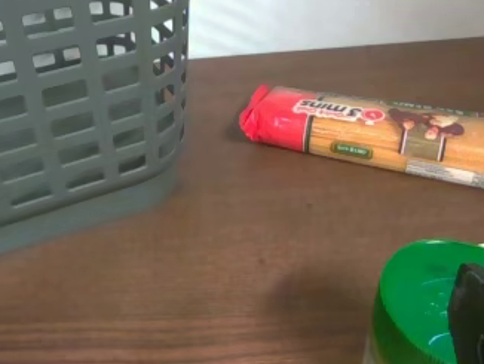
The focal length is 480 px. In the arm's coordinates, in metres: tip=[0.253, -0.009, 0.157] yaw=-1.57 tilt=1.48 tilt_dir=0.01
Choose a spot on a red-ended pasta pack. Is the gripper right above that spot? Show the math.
Red-ended pasta pack: at (446, 144)
Where the gripper would land: below the image
Gap right in the image ~ 0.177 m
Gap up in the image ~ 0.246 m
Image right, in the arm's axes = (cos(yaw), sin(yaw)) = (cos(-1.57), sin(-1.57)) = (0.001, -1.000)
Image up, in the arm's axes = (-sin(yaw), cos(yaw)) = (1.000, 0.001)
Move = gap right * image right + gap up * image up = 0.177 * (0.001, -1.000) + 0.246 * (1.000, 0.001) = (0.246, -0.177) m
Target = tip + move = (0.253, -0.009) + (0.246, -0.177) = (0.499, -0.186) m
Length of the move = sqrt(0.246**2 + (-0.177)**2) = 0.303 m
Lined up (within 0.02 m)? 0.303 >= 0.02, so no
